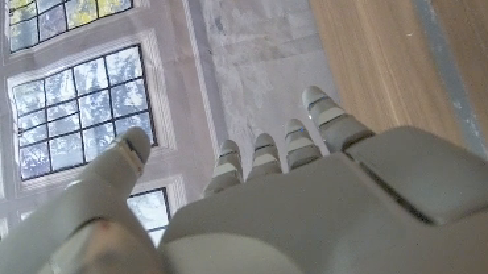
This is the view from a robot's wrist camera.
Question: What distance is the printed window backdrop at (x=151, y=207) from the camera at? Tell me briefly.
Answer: Around 47.0 cm.

